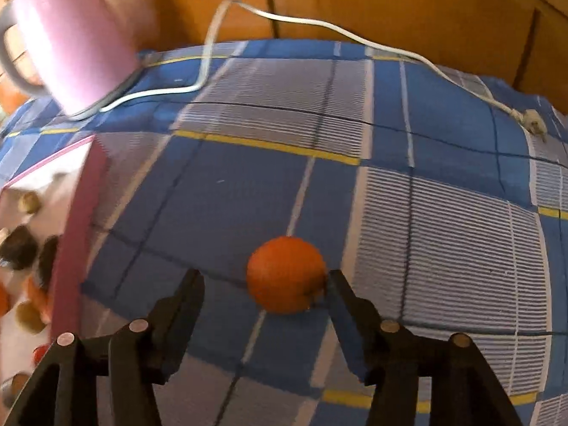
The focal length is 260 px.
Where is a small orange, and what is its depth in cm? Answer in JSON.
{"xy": [286, 269], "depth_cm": 11.6}
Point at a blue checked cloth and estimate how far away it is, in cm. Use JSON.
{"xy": [456, 219], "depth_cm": 14.5}
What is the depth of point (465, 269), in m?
0.126
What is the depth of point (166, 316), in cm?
7.8
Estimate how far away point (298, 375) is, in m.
0.112
